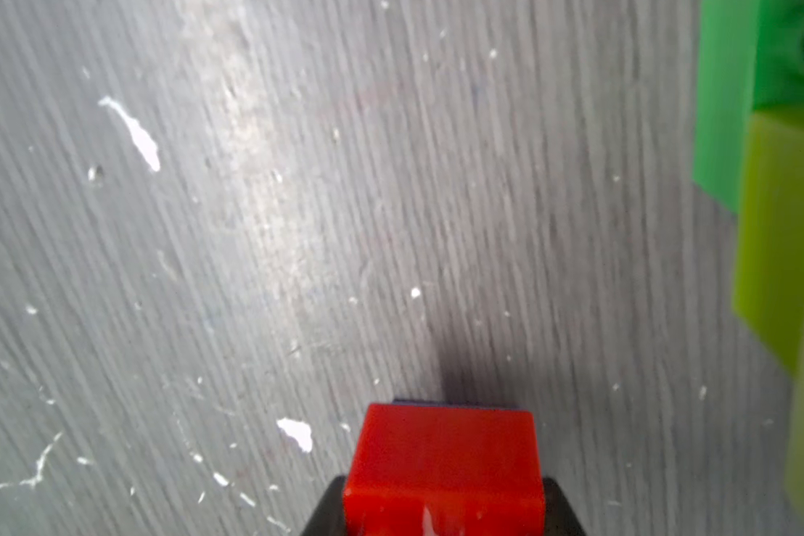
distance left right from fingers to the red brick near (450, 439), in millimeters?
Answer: 3 millimeters left
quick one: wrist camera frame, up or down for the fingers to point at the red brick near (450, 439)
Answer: up
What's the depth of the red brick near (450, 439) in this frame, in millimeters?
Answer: 88 millimeters
